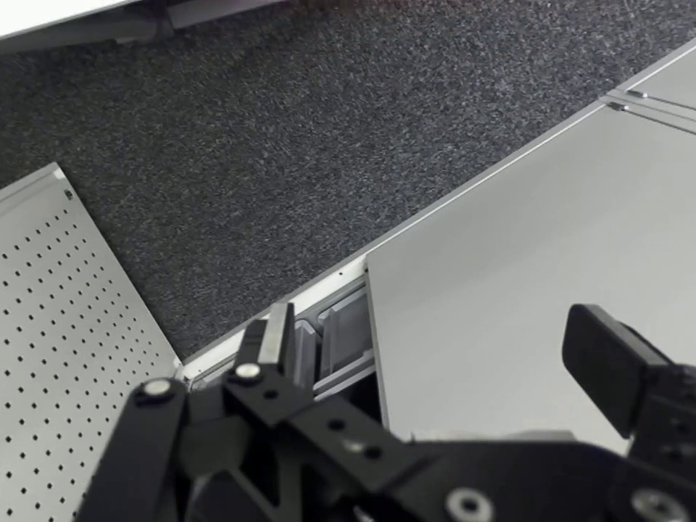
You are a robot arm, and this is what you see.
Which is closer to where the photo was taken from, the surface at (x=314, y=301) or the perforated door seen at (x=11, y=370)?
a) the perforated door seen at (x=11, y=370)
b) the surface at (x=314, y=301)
a
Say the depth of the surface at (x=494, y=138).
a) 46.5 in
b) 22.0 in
a
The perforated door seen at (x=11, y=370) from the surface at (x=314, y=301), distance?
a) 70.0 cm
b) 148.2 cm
a
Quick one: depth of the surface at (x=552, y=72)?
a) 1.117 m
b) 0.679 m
a
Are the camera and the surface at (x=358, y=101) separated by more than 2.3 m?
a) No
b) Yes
a
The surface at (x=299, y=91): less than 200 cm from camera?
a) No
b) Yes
b
